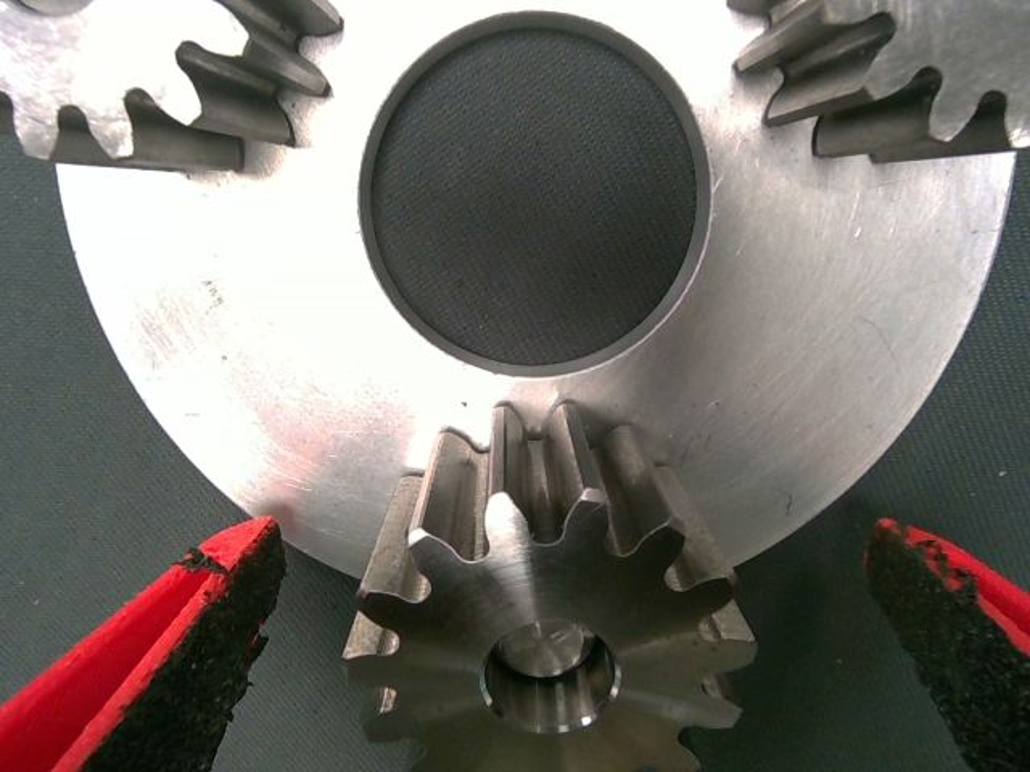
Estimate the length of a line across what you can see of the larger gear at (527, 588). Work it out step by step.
Real size ≈ 4.5 cm
Edges: (361, 588), (731, 588)
Apparent size = 731 - 361 = 370 px
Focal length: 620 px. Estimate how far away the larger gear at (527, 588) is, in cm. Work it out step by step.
Distance from the camera = focal length · real size / apparent size = 620 · 4.5 / 370 = 7.5 cm
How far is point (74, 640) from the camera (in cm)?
11.7
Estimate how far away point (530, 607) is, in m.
0.07
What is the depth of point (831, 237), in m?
0.09
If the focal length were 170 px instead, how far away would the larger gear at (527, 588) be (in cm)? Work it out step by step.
Distance from the camera = focal length · real size / apparent size = 170 · 4.5 / 370 = 2.1 cm
